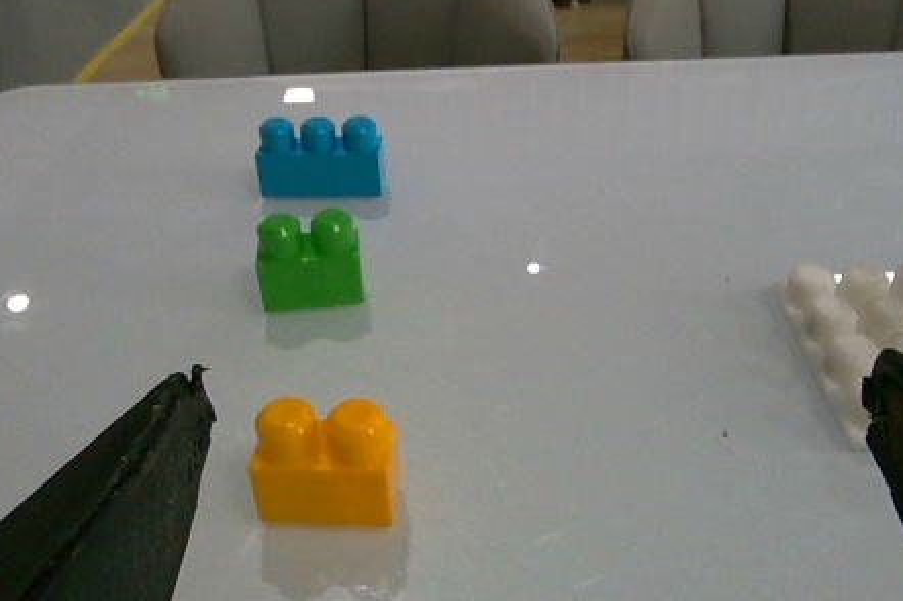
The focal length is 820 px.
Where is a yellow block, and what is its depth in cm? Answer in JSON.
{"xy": [327, 463], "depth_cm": 36.7}
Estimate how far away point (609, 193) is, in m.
0.650
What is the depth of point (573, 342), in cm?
49.4
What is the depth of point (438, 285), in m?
0.546
